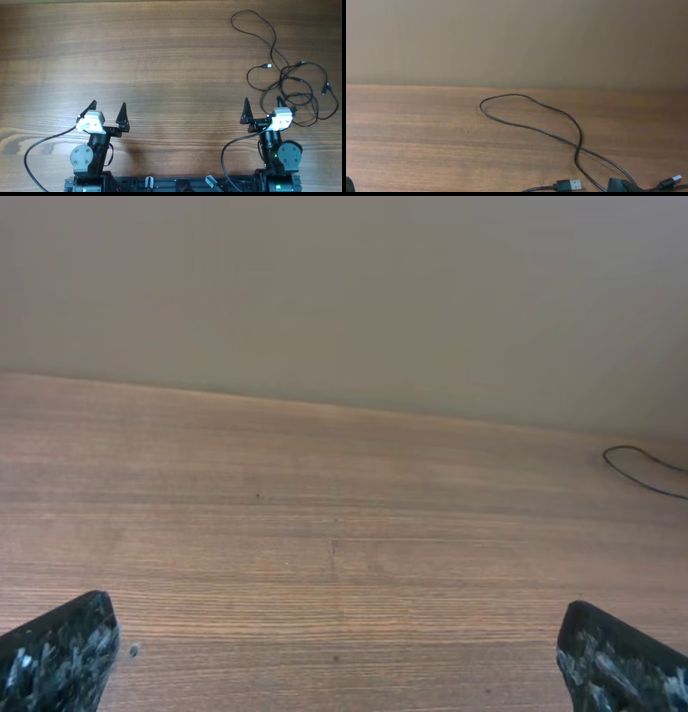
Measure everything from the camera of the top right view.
[request] From the camera's point of view, how much farther is the beige wall @ (470,15) than the plug @ (571,185)?
Options: 0.143 m | 0.223 m | 0.092 m | 0.347 m
[reply] 0.223 m
[request] Give the depth of pixel (402,1) relative to the camera.
Options: 0.546 m | 0.185 m | 0.939 m | 0.318 m
[reply] 0.546 m
[request] Which is further off, pixel (631,116) or pixel (390,181)?
Options: pixel (631,116) | pixel (390,181)
[reply] pixel (631,116)
[request] I'd like the distance from the camera to pixel (674,27).
Options: 0.617 m | 0.968 m
[reply] 0.617 m
[request] In terms of distance from the camera, does pixel (519,9) exceed pixel (367,145)?
Options: No | Yes
[reply] Yes
[request] does the camera sit more than 1 m from pixel (511,42)
Options: Yes | No
[reply] No
[request] Please estimate how far pixel (402,1) lies from pixel (367,145).
Options: 0.228 m | 0.324 m
[reply] 0.324 m
